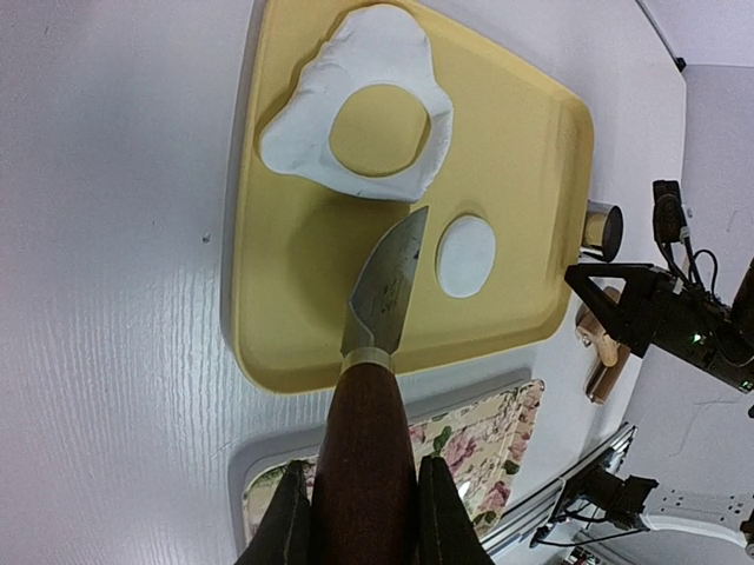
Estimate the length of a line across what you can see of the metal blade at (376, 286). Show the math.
Physical span: about 2.3 cm
Opposite edges: (357, 282), (410, 294)
Span in the image = sqrt((410 - 357)^2 + (294 - 282)^2) = 54 px
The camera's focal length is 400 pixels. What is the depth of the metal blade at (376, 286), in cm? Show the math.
Depth = focal length * physical span / span in the image = 400 * 2.3 / 54 = 17.0 cm
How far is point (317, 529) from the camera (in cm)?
6.5
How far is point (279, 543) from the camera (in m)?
0.056
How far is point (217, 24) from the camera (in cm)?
14.9
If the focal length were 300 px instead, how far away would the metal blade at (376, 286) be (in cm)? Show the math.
Depth = focal length * physical span / span in the image = 300 * 2.3 / 54 = 12.8 cm
